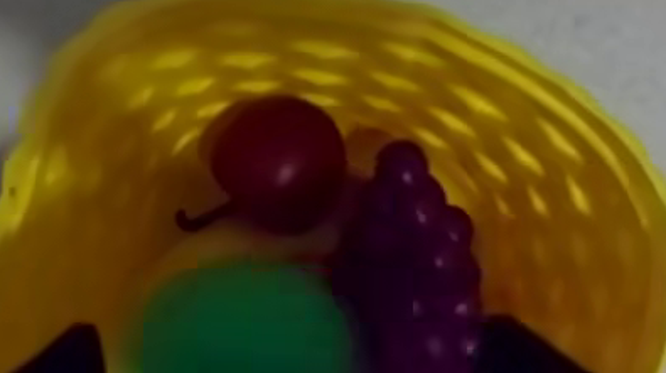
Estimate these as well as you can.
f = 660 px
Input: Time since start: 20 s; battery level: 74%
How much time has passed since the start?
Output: 20 s
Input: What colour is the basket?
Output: The basket is yellow.
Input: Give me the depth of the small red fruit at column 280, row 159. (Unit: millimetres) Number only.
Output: 231
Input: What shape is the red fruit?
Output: Round, with a thin curved stem
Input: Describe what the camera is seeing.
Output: The camera looks into a yellow basket with a pattern of small openings in its side. Inside are a dark red round fruit with a stem, a bunch of purple grapes and a blurry green object close to the camera. Dark gripper tips show at the bottom corners, and a pale grey surface is visible outside the basket.
